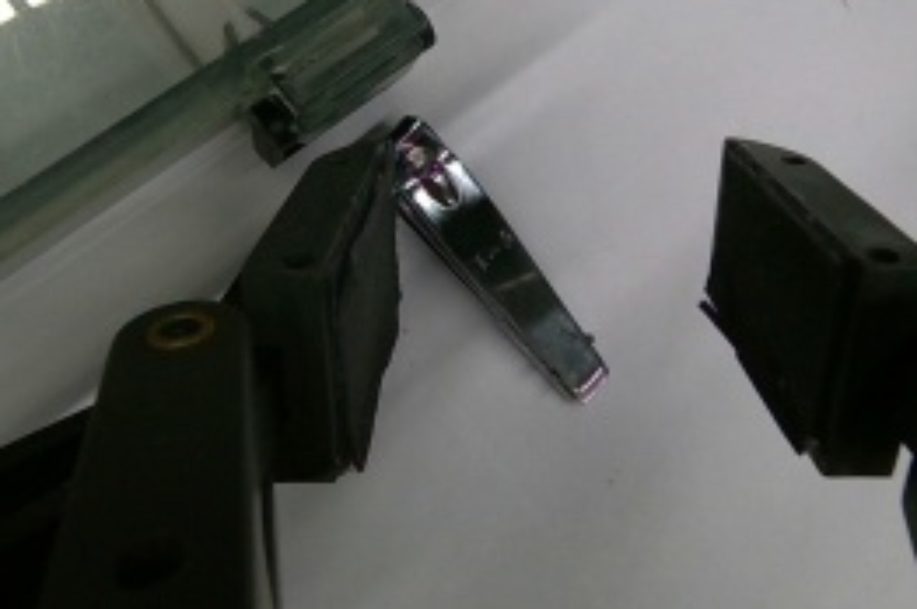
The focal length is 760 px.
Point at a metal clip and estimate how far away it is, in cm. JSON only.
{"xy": [446, 208], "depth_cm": 12.0}
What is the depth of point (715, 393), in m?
0.146
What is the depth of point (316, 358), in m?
0.064
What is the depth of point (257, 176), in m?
0.122
